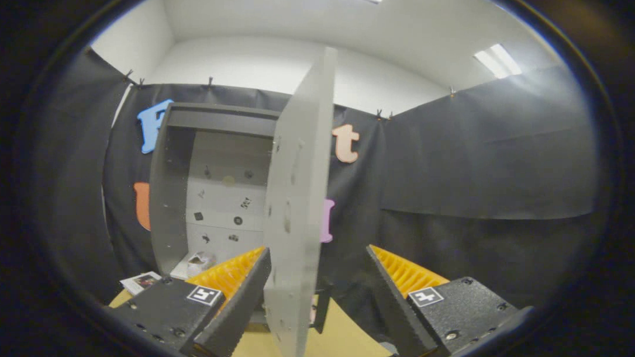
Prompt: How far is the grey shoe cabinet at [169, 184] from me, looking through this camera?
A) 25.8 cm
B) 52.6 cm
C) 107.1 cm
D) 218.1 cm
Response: B)

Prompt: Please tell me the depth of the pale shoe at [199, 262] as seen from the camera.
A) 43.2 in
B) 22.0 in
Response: B)

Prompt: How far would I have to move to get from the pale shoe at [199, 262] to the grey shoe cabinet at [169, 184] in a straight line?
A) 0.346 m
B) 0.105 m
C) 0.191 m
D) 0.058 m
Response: A)

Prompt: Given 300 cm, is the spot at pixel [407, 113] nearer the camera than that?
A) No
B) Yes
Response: B)

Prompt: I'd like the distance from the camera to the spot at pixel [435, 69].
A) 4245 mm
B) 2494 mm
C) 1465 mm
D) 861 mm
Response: C)

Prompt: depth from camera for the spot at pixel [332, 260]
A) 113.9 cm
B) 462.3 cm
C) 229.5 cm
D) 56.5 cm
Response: A)

